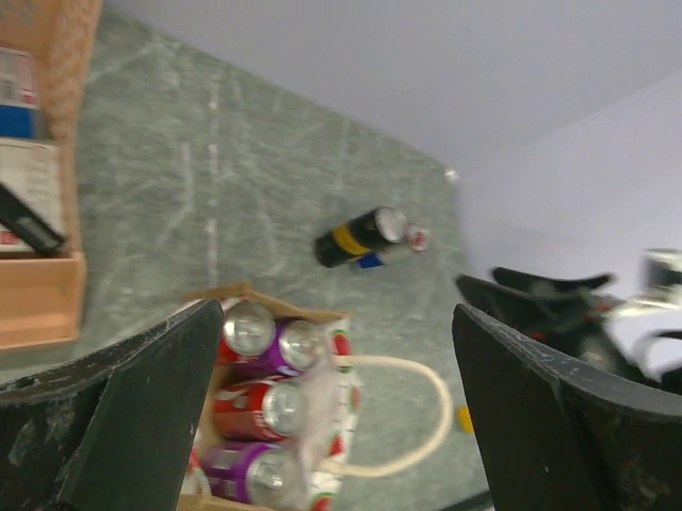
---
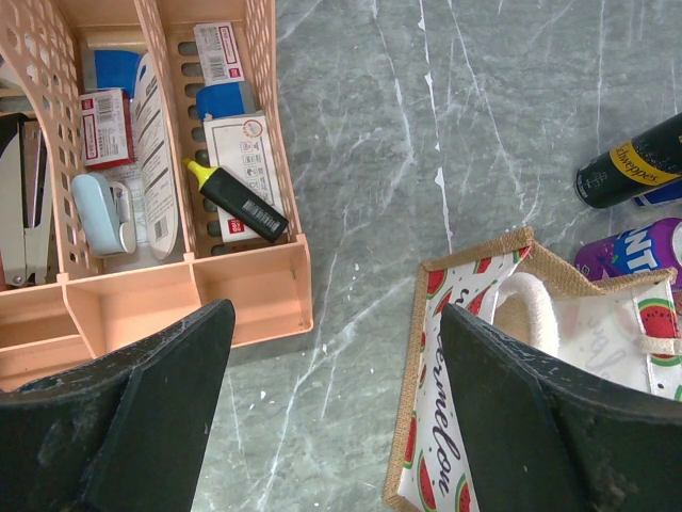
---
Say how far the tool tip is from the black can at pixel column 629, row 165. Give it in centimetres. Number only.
39.6

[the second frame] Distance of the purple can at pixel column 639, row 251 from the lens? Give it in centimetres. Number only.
37.1

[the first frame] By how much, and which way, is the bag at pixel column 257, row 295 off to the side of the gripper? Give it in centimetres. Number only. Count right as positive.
-8.1

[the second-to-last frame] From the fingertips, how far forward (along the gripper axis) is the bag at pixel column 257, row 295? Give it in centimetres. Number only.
14.5

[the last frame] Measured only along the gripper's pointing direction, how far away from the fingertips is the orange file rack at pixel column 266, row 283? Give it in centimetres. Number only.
14.5

